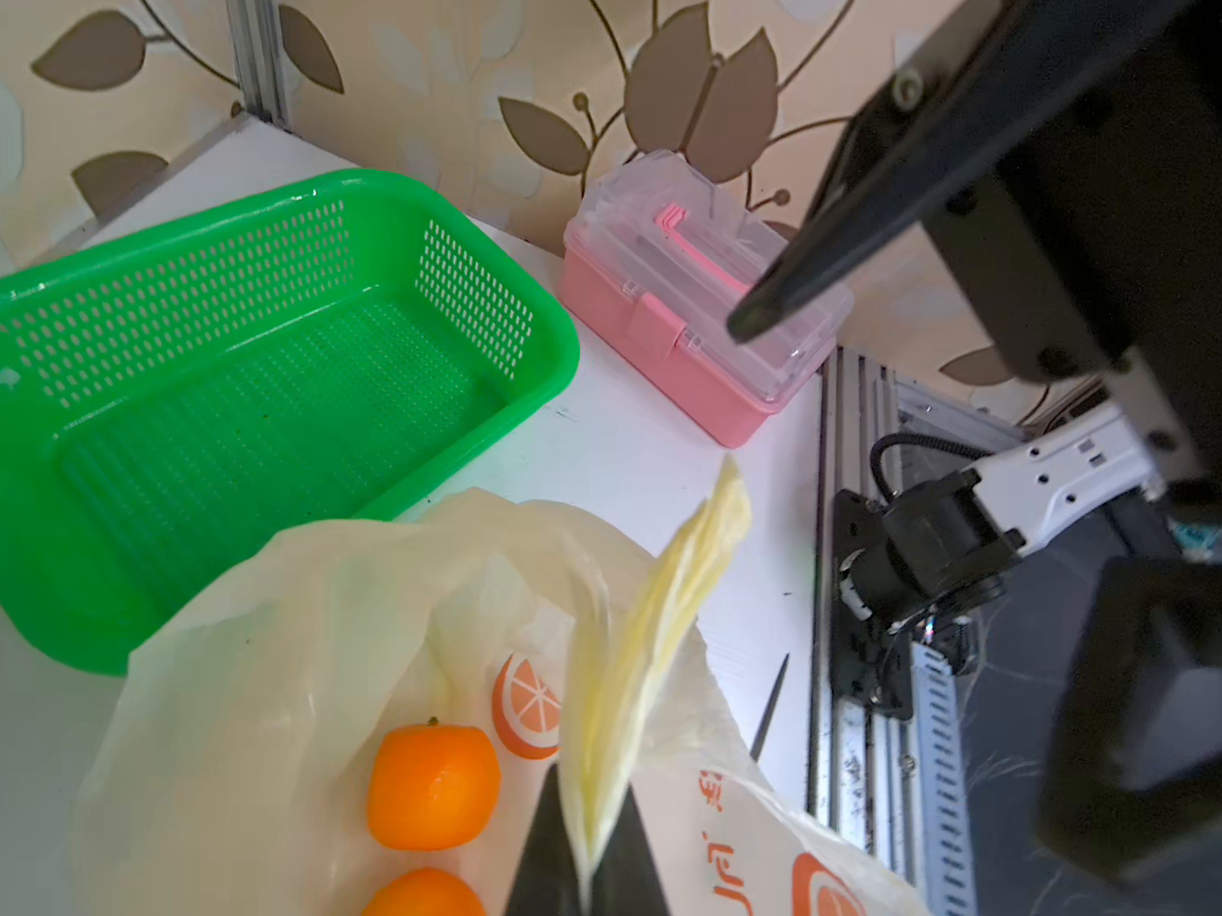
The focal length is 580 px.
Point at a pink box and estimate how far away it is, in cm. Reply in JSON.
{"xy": [669, 249], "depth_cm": 52.3}
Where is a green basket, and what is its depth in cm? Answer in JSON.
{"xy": [252, 372], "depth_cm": 47.6}
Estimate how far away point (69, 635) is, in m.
0.28
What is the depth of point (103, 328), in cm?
39.9
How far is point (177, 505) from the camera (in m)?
0.41
